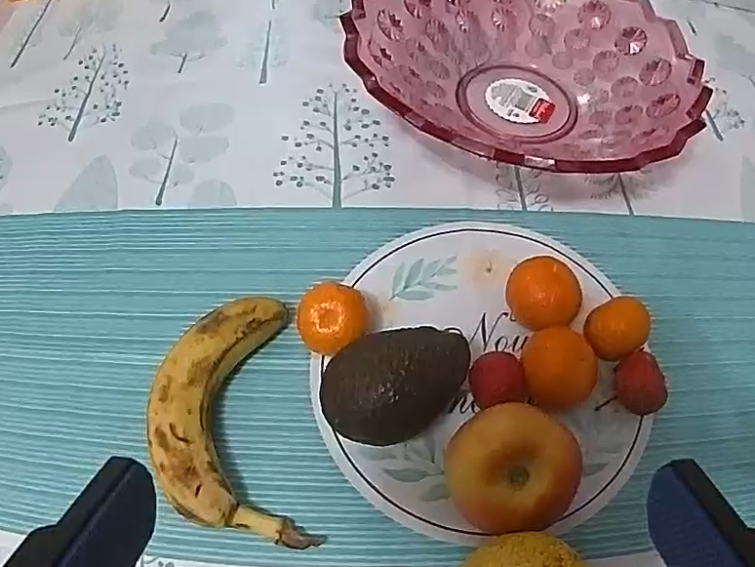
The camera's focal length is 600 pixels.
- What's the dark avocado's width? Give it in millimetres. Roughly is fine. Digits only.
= 75
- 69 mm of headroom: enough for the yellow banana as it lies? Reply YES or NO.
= YES.
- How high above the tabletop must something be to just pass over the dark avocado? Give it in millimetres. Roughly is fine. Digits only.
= 50
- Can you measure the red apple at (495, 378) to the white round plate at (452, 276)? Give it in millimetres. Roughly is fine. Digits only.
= 87
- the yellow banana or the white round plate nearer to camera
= yellow banana
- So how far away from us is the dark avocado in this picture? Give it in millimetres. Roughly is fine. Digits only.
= 286
